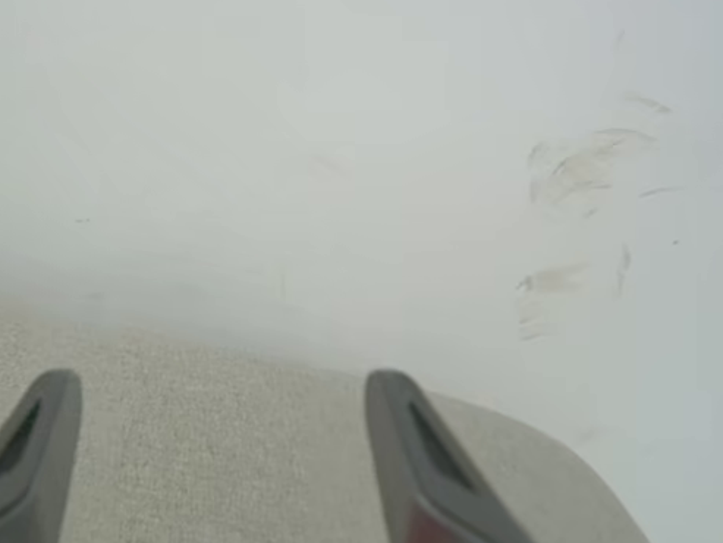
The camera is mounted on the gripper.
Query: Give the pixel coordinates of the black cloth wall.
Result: I don't see the black cloth wall anywhere in the frame.
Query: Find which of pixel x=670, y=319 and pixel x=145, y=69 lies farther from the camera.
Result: pixel x=670, y=319
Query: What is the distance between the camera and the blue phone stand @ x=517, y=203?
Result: No blue phone stand in view, so I can't say.
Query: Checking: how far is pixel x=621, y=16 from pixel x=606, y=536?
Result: 32.5 cm
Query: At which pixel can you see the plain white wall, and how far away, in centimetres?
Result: x=157, y=50, 47.6 cm
